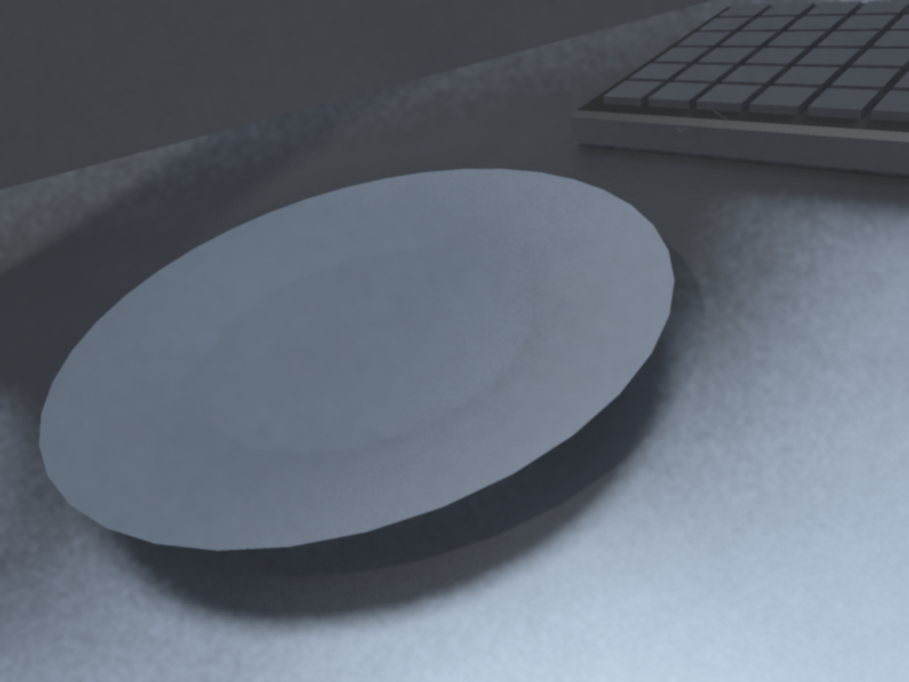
Calculate the distance from point (296, 295) to the plate at (356, 359). No need to be exact.

5 centimeters.

Give the depth of point (597, 398) relative to the camera. No need to be exact.

16 centimeters.

Distance from camera: which is greater, the plate at (356, 359) or point (816, 11)?

Point (816, 11).

Quick one: depth of point (88, 477)? No need to be exact.

18 centimeters.

depth from camera for point (440, 670)
No need to be exact.

14 centimeters.

